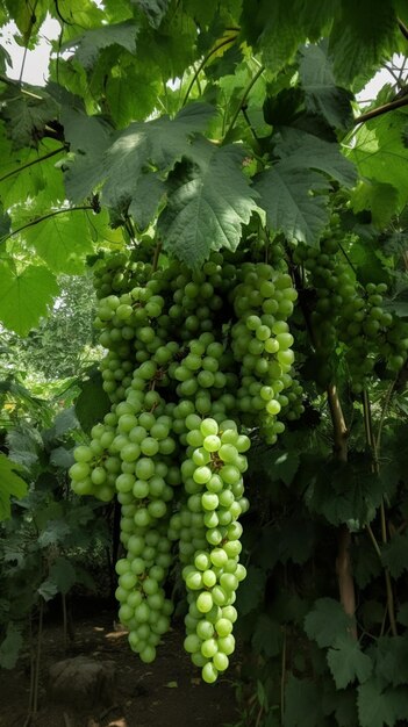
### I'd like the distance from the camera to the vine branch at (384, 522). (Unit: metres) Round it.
1.36

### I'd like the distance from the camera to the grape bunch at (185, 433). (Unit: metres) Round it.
0.97

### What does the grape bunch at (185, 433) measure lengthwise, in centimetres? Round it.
44

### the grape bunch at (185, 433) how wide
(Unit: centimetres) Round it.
20

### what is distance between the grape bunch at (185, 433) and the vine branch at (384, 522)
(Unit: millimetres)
516

